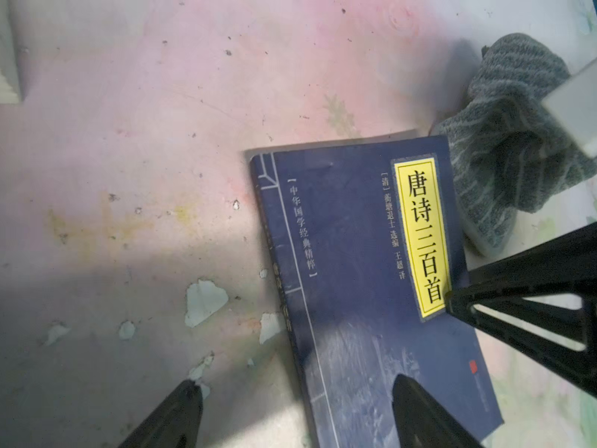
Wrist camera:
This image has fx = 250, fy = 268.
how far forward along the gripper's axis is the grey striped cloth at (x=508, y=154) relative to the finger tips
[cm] 13.1 centimeters from the fingertips.
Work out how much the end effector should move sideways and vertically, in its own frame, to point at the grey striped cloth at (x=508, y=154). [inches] You'd move 6.2 inches to the right and 2.2 inches up.
